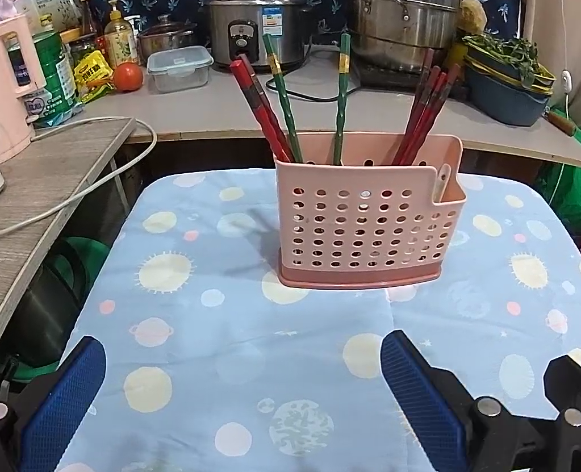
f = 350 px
- The spot at (324, 417) is it farther from camera than the spot at (344, 270)?
- no
- I'd like to know the distance between the spot at (314, 17) and the spot at (344, 270).
- roughly 37.3 inches
- So which is further, the spot at (210, 86) or the spot at (260, 302)?
- the spot at (210, 86)
- Compute the depth difference, the spot at (314, 17) minus the spot at (267, 320).
- roughly 24.5 inches
- Looking at this photo, what's the depth of the spot at (32, 319)?
- roughly 17.3 inches
- how far the spot at (267, 320) from the spot at (260, 302)
- roughly 0.9 inches
